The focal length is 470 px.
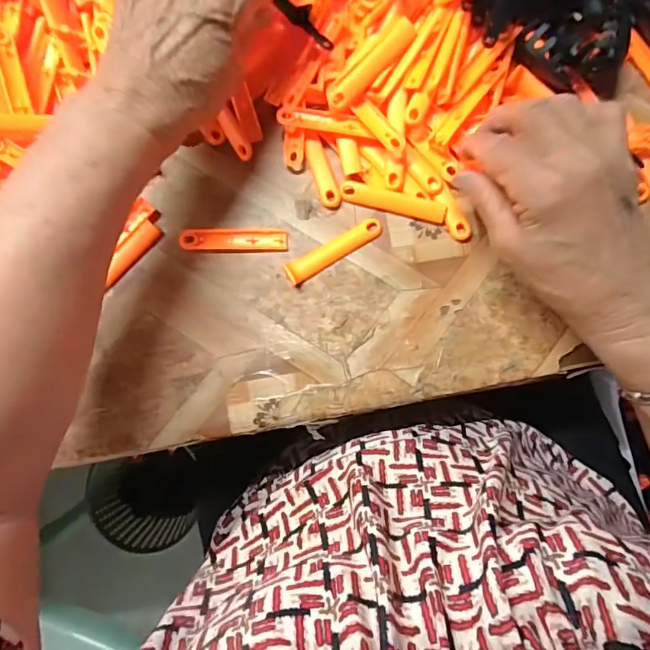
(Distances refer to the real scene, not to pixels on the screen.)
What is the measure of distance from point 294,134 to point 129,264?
15.1cm

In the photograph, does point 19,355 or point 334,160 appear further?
point 334,160

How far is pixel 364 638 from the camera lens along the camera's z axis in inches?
7.54

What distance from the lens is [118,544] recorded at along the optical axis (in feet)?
3.02

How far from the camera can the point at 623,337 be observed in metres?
0.26

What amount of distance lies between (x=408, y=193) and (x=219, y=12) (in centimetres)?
16.0

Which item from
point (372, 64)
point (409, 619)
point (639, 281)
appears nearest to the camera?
point (409, 619)

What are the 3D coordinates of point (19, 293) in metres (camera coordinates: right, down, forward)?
(-0.142, -0.015, 0.222)

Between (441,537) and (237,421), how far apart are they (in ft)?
0.49

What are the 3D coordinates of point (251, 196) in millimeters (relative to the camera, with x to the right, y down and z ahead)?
(-54, -95, 346)

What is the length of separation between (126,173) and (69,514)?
0.87 meters

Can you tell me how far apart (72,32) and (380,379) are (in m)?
0.33

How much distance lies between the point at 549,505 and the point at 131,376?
0.28 metres

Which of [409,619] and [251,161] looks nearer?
[409,619]

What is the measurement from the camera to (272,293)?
13.17 inches

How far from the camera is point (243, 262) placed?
0.34 metres

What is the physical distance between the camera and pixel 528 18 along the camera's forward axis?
0.32 metres

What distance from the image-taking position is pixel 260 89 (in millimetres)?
341

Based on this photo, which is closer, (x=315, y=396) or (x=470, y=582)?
(x=470, y=582)

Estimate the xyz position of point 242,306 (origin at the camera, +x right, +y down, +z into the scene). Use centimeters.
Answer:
(-5.8, -1.3, 33.4)

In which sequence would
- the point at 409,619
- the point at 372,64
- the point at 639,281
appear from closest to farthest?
the point at 409,619, the point at 639,281, the point at 372,64

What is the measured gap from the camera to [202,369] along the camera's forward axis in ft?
1.08

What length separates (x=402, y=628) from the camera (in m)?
0.20
